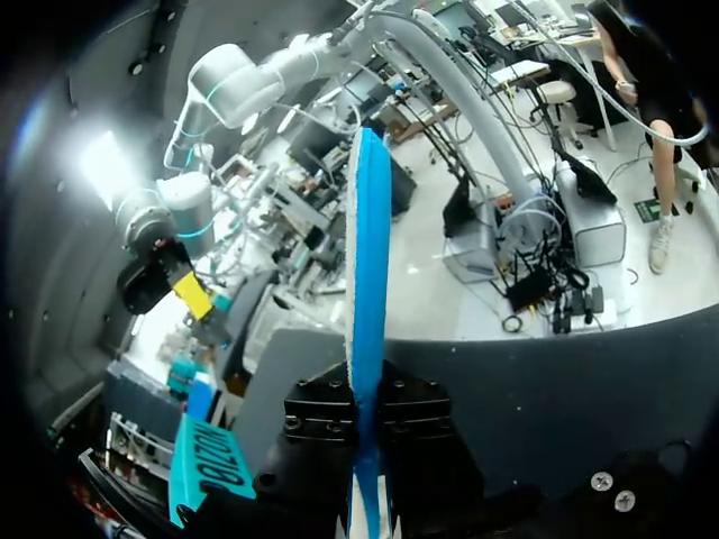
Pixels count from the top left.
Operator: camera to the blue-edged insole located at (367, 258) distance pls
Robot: 2.9 inches
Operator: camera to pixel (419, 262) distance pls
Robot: 61.5 inches
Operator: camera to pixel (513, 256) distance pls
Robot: 32.7 inches
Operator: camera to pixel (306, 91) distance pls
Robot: 154.5 inches
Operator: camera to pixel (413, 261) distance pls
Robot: 63.6 inches
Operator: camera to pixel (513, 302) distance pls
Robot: 31.8 inches
